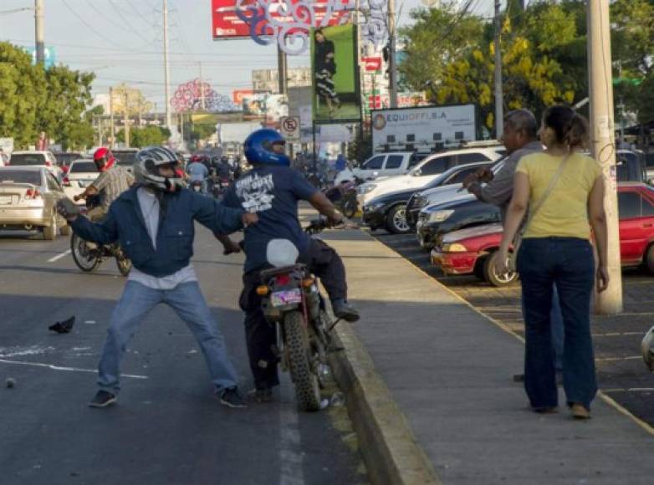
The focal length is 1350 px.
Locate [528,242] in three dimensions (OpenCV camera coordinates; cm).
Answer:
(116, 0, 782)

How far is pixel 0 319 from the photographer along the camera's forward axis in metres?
14.5

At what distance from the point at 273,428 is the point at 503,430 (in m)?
1.73

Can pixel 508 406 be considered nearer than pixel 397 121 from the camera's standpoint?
Yes

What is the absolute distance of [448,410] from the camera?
820 centimetres

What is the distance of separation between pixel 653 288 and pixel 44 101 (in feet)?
202

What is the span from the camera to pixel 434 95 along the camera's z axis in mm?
71188

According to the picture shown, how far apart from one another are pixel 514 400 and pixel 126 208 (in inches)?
115

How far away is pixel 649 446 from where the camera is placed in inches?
278

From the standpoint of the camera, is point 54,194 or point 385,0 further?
point 385,0

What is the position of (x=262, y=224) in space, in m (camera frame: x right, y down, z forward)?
(-0.44, -0.12, 9.19)

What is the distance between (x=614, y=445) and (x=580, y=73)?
55.6 metres

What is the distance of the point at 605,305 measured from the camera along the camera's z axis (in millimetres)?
14672

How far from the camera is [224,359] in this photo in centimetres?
931

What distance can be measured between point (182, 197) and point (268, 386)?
145 centimetres

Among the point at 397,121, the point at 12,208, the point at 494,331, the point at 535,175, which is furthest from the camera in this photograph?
the point at 397,121

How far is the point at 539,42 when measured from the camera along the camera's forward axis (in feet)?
199

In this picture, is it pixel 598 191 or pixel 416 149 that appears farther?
pixel 416 149

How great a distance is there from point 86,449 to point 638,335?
22.1ft

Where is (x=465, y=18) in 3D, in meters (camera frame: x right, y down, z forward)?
(6.81, -11.00, 66.62)

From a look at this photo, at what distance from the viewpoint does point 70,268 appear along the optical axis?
2125cm

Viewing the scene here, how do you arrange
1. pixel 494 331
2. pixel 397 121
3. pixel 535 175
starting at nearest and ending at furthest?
pixel 535 175
pixel 494 331
pixel 397 121

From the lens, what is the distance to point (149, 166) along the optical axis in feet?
29.9
